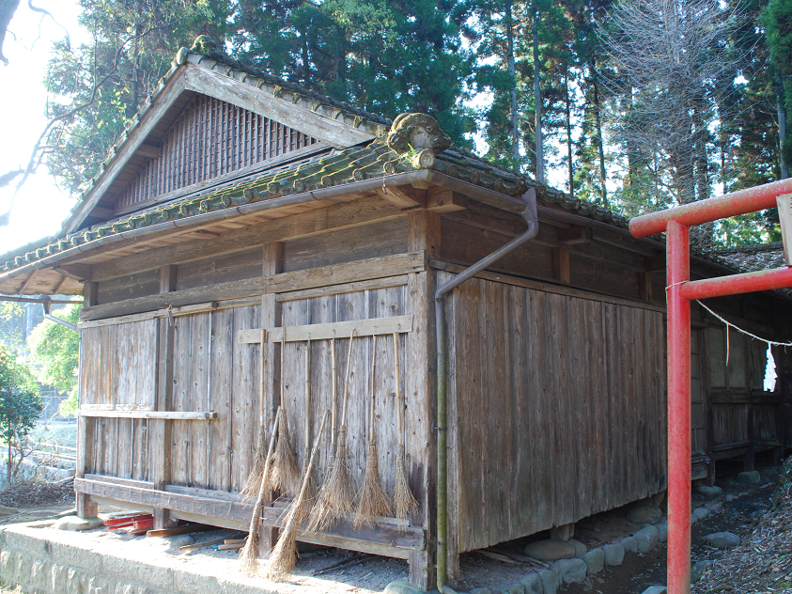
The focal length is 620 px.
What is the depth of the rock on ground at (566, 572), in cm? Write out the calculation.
Endpoints: (551, 569), (586, 569)
True span ≈ 33.1 cm
Span in the image = 586 − 551 = 35 px
Depth = focal length × true span ÷ span in the image = 620 × 33.1 ÷ 35 = 586.3 cm
